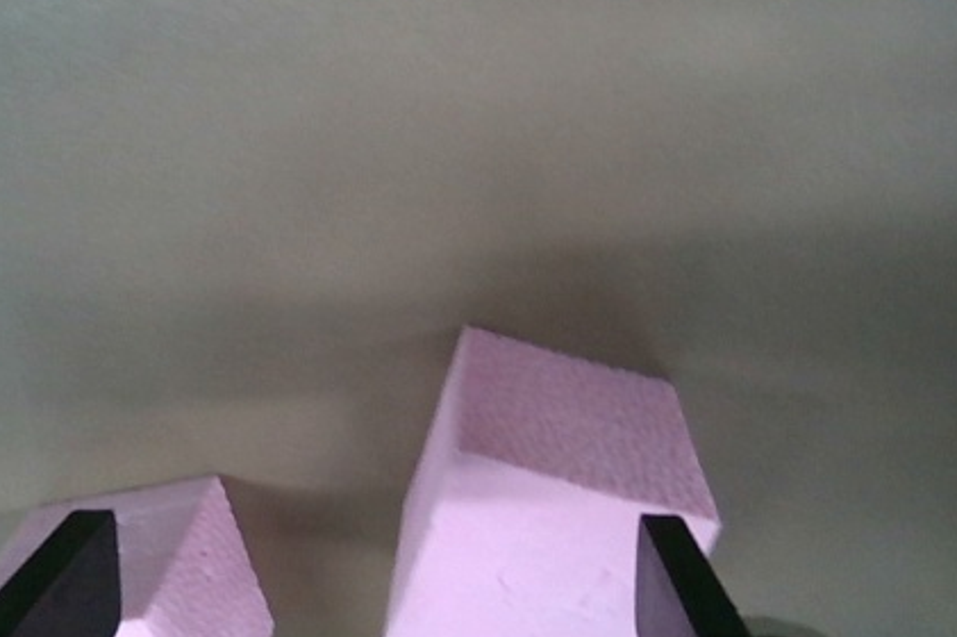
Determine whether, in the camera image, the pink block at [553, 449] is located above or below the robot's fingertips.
above

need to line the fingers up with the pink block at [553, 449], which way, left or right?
right

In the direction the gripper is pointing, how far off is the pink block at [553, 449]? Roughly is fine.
approximately 4 cm

